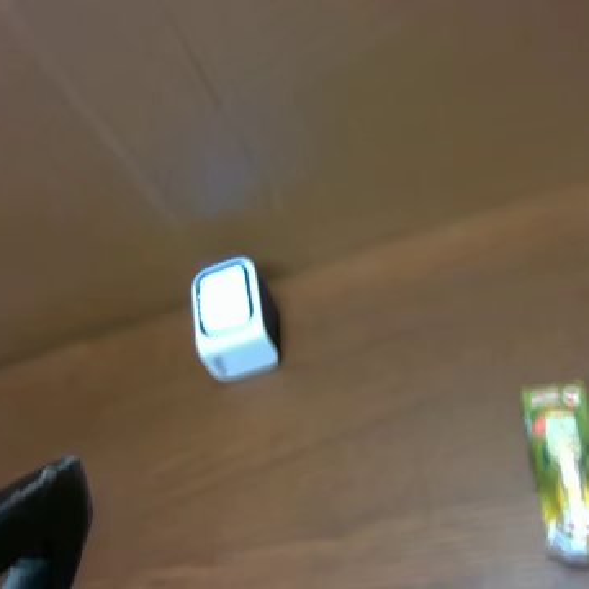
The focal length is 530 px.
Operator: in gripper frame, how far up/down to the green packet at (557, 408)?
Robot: Go 0.204 m down.
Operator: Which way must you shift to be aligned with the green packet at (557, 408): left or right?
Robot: Right, I think.
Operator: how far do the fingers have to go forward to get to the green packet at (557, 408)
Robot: Approx. 0.296 m.
